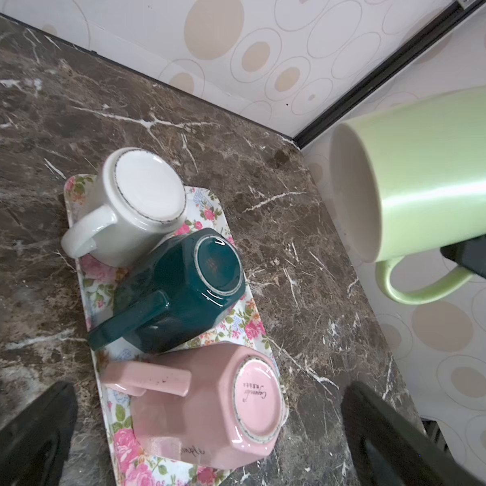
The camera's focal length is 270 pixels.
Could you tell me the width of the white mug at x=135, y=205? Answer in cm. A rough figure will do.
approximately 7 centimeters

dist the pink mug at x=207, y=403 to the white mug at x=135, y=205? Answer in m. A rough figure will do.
approximately 0.14 meters

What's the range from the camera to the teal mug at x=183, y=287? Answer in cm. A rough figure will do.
approximately 19 centimeters

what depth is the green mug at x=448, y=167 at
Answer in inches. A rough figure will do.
approximately 5 inches

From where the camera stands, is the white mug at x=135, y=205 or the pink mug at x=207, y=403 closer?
the pink mug

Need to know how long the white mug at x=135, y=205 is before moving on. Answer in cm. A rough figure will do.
approximately 11 centimeters

